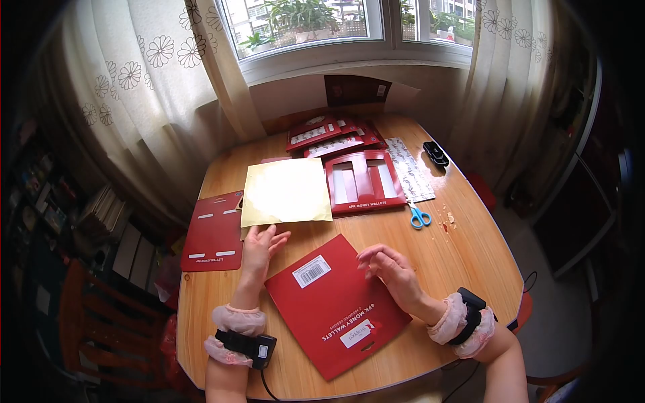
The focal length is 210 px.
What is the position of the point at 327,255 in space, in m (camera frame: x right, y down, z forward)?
(0.019, 0.111, 0.412)

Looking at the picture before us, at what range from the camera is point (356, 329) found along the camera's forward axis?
1.040 ft

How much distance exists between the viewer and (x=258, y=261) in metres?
0.355

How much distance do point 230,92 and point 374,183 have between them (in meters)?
0.551

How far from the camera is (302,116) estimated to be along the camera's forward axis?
2.470ft

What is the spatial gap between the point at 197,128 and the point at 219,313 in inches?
26.41

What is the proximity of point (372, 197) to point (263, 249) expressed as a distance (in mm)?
285

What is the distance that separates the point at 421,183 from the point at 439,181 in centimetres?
6.3

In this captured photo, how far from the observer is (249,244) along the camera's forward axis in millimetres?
375

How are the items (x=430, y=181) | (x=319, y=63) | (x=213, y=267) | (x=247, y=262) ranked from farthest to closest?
(x=319, y=63) > (x=430, y=181) > (x=213, y=267) > (x=247, y=262)

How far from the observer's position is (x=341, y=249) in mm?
416

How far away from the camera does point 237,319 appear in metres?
0.286

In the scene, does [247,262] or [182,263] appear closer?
[247,262]

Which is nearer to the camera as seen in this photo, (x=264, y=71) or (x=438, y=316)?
(x=438, y=316)

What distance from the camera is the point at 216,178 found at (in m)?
0.666

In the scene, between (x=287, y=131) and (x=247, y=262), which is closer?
(x=247, y=262)

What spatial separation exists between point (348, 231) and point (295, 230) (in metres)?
0.124

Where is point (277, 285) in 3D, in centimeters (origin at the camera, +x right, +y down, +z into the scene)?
(-8.2, 16.9, 38.3)

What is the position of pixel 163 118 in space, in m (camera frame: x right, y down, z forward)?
(-0.648, -0.347, 0.633)

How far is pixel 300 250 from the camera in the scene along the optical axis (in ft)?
1.487

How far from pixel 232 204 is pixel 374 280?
0.447 metres

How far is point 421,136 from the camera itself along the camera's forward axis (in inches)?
25.80

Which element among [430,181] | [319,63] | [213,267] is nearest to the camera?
[213,267]
